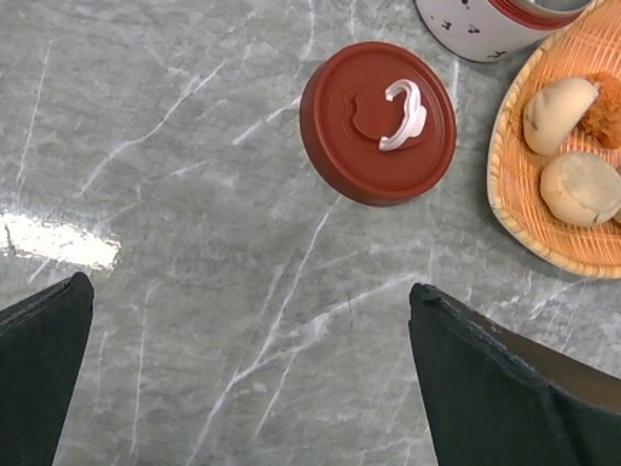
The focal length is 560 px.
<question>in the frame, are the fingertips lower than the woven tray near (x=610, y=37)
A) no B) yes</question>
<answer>B</answer>
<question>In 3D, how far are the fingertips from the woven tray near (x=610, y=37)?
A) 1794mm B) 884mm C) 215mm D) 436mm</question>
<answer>D</answer>
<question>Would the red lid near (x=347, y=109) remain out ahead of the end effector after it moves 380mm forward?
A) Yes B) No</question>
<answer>B</answer>
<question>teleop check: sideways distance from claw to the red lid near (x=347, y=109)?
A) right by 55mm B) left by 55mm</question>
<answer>A</answer>
